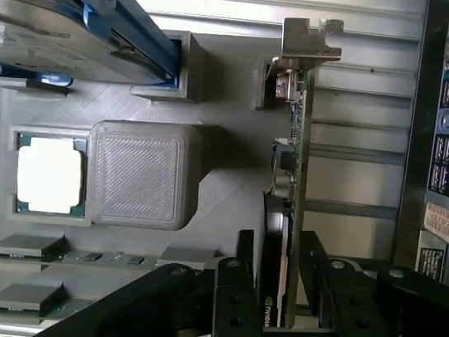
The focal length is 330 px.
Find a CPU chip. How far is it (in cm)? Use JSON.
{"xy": [49, 176], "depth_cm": 21.3}
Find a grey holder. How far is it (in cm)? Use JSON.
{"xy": [143, 174], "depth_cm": 8.4}
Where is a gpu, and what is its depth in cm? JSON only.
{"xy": [293, 153], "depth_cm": 15.5}
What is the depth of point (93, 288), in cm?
22.9
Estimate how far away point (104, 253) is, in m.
0.225
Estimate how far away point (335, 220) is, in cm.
23.5
